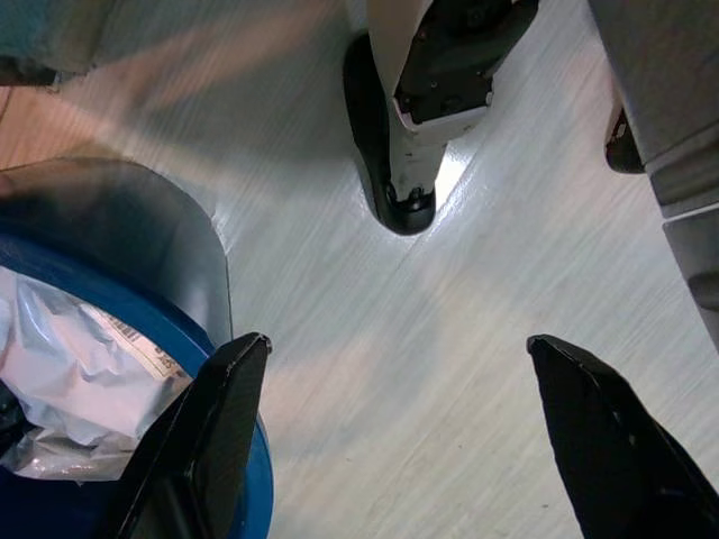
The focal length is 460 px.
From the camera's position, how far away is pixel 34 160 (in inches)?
17.87

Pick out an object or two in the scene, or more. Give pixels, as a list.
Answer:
- crumpled plastic wrapper [79, 371]
- blue bin [258, 485]

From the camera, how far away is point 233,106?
0.453 meters

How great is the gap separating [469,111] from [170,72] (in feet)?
1.011

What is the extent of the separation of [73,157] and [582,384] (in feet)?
1.699

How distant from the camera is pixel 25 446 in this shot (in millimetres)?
307

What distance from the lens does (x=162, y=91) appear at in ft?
1.446

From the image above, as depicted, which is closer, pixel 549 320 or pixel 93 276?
pixel 93 276

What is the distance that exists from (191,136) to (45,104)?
13.7cm

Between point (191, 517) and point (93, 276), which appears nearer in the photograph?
point (191, 517)

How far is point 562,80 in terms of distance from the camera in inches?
19.09

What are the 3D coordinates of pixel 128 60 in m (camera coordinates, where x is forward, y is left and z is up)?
(0.428, 0.219, 0.195)

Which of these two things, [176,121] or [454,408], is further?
[454,408]

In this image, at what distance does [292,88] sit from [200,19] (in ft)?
0.333

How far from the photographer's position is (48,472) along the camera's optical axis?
0.306 metres

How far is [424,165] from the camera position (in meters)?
0.405

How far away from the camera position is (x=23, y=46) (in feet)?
1.220

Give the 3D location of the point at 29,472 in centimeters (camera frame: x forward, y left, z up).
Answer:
(30.3, 22.1, -13.6)
